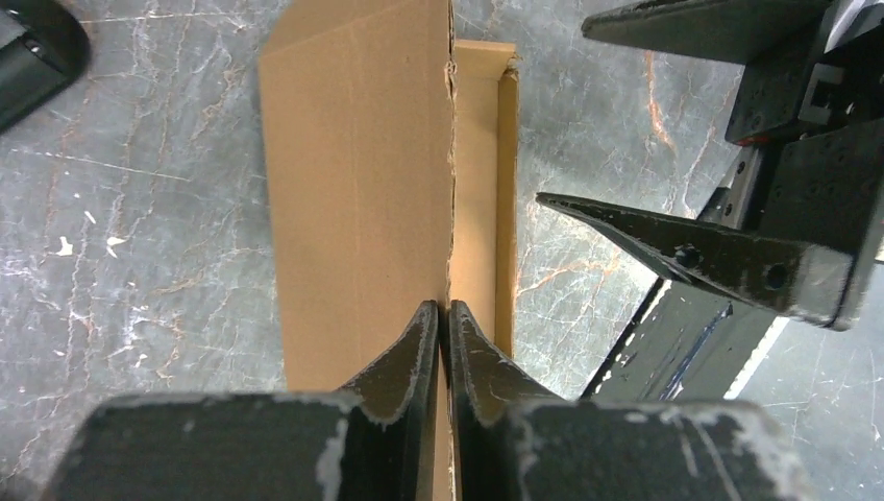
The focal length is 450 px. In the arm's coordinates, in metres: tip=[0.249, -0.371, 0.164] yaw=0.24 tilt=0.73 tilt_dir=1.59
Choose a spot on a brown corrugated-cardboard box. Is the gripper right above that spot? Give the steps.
Brown corrugated-cardboard box: at (391, 140)
Going straight down, the gripper lands at: (400, 242)
Gap right in the image ≈ -0.015 m
Gap up in the image ≈ 0.054 m
Image right, in the arm's axes = (cos(yaw), sin(yaw)) = (cos(0.24), sin(0.24)) = (0.971, 0.238)
Image up, in the arm's axes = (-sin(yaw), cos(yaw)) = (-0.238, 0.971)
Move = gap right × image right + gap up × image up = -0.015 × (0.971, 0.238) + 0.054 × (-0.238, 0.971) = (-0.027, 0.049) m
Goal = tip + move = (0.249, -0.371) + (-0.027, 0.049) = (0.222, -0.322) m
Distance to move = √((-0.027)² + 0.049²) = 0.056 m
Lined up (within 0.02 m)? 0.056 ≥ 0.02, so no
